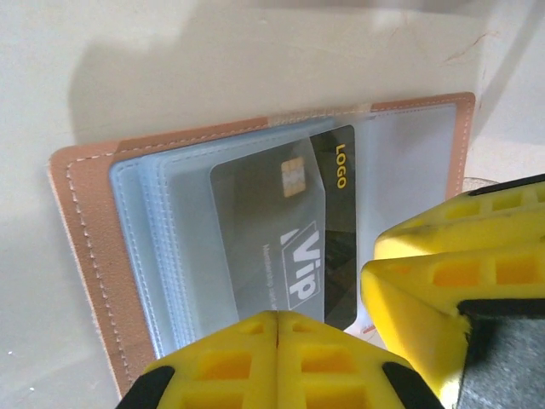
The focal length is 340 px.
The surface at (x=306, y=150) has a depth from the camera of 0.101 m.
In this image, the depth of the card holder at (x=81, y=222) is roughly 0.076 m.
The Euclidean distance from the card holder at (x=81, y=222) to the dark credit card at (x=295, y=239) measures 0.061 m.
